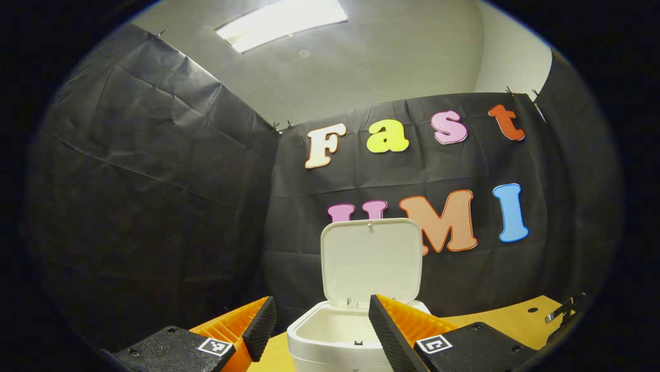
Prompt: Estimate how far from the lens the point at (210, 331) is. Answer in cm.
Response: 6.3 cm

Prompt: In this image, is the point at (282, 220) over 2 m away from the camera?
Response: no

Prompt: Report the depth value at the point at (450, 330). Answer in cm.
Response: 6.1 cm

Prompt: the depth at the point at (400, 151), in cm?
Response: 93.7 cm

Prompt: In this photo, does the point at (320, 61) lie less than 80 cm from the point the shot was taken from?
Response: no

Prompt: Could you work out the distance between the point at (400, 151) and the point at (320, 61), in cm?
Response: 148.8 cm

